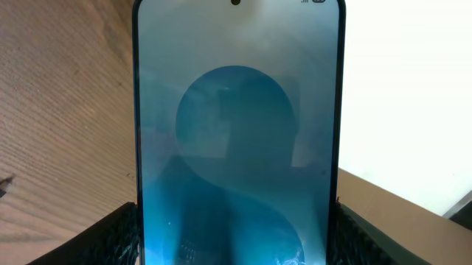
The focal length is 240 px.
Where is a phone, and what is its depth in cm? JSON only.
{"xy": [238, 61], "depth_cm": 8.3}
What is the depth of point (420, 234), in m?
0.704
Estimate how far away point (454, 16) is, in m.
0.332
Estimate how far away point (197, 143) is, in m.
0.087
